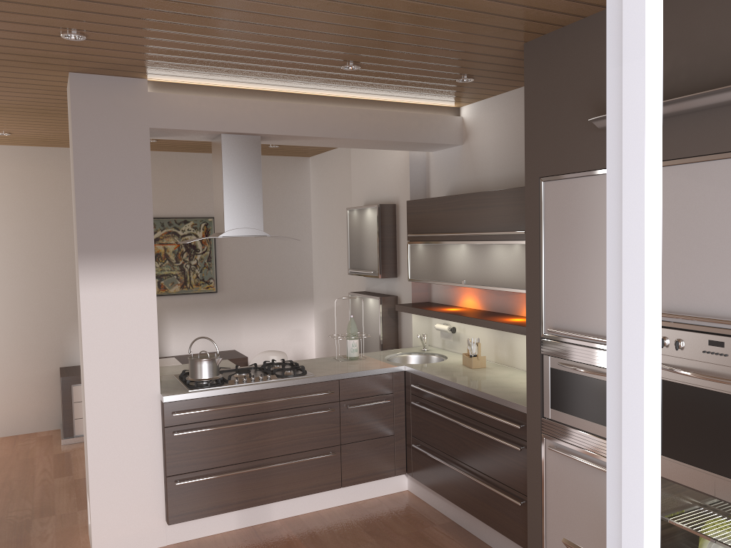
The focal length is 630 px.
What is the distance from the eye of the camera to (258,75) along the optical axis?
3.55 m

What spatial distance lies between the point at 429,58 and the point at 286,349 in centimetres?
449

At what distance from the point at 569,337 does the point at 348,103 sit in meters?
2.17

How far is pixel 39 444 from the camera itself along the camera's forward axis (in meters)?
5.64

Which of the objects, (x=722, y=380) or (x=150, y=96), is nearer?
(x=722, y=380)

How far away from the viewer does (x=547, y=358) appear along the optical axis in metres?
3.01

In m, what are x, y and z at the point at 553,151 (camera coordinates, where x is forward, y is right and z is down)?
(2.91, 0.86, -0.56)

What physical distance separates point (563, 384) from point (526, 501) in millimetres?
738

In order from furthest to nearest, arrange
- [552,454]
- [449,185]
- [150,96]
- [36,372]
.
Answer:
[36,372]
[449,185]
[150,96]
[552,454]

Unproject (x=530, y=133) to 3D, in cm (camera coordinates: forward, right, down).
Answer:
(304, 79, -67)

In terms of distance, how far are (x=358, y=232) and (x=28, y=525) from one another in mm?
3180

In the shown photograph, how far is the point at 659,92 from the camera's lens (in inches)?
20.1

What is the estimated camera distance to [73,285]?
6112mm

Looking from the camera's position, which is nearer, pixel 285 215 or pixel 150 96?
pixel 150 96

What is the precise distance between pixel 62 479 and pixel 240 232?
2543mm

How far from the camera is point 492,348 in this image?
4.34 meters

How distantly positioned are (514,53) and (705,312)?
5.39 ft

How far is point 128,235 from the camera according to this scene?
11.7 feet

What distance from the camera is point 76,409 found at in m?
5.67

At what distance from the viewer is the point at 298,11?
255 centimetres

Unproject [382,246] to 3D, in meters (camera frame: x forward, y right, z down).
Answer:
(5.11, 0.14, -0.22)

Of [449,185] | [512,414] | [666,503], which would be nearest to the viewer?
[666,503]

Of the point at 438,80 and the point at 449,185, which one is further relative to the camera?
the point at 449,185
